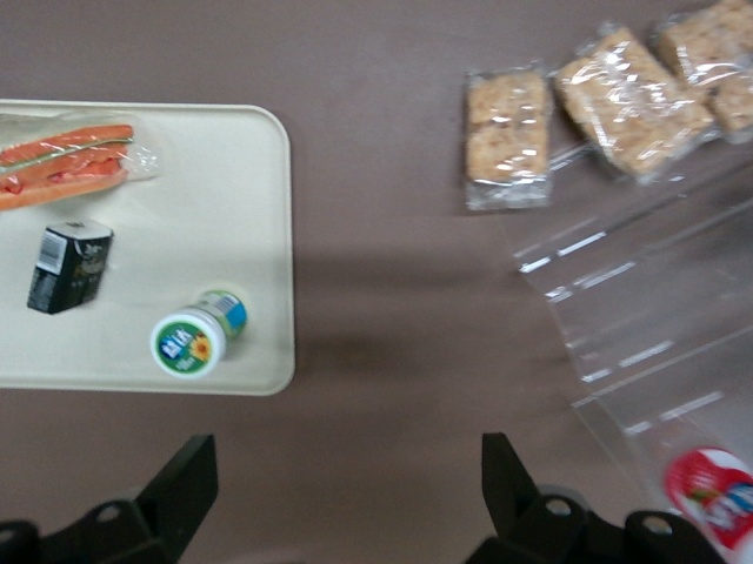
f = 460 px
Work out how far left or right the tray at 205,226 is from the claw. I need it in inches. left by 6.0 inches
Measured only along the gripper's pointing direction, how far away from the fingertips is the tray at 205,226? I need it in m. roughly 0.269 metres
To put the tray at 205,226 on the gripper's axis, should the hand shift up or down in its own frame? up
